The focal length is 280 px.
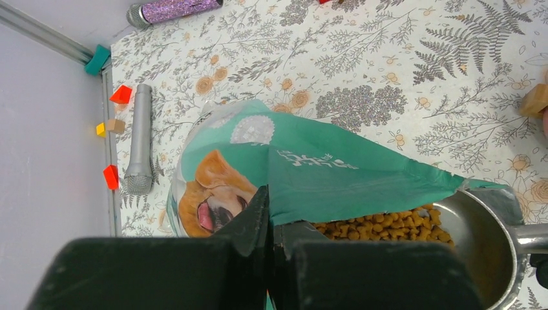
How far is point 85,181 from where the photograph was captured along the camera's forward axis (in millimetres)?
611

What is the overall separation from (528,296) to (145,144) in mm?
612

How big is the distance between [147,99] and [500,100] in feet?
1.970

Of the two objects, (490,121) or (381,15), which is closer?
(490,121)

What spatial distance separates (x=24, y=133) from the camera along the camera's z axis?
0.532 metres

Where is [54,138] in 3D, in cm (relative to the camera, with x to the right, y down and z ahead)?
(-46.7, -4.1, 58.1)

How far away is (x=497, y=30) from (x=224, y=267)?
48.8 centimetres

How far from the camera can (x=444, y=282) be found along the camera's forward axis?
0.101 ft

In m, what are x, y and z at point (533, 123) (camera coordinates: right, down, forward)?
(0.312, -0.042, 0.332)

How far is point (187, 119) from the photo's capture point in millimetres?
543

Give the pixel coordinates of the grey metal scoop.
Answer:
(481, 236)

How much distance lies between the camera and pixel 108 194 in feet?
2.012

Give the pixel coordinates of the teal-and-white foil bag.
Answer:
(323, 161)

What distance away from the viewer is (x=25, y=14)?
588 mm

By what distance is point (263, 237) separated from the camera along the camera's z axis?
8.1 centimetres

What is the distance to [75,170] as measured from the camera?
1.960 ft

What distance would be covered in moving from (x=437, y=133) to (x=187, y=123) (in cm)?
42.7

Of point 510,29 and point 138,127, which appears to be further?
point 138,127

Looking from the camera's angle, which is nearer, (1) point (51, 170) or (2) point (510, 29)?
(2) point (510, 29)
